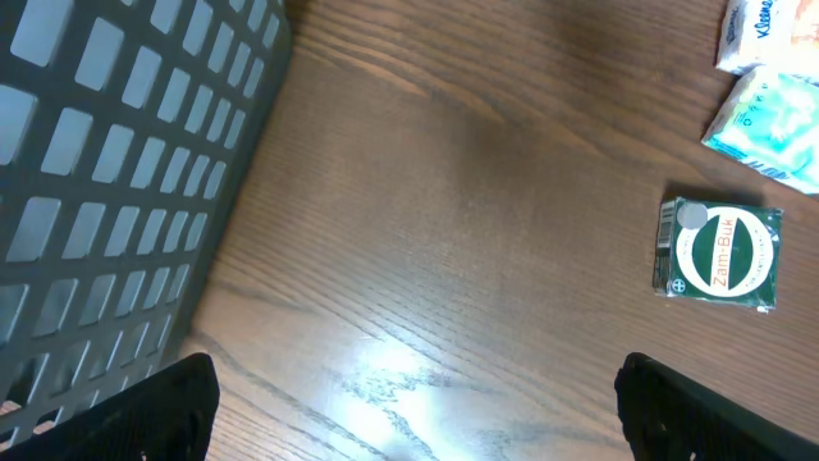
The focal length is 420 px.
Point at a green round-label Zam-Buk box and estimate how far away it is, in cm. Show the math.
Location: (718, 237)
Endpoints: (712, 302), (724, 204)
Size in pixels = √((724 - 712)² + (302 - 204)²) = 99 px
True size ≈ 6.1 cm
Depth = focal length · true size / size in pixels = 420 · 6.1 / 99 = 25.9 cm
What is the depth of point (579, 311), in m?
0.288
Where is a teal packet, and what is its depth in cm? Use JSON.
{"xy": [763, 129], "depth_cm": 25.3}
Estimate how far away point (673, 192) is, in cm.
28.4
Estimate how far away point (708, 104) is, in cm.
28.4
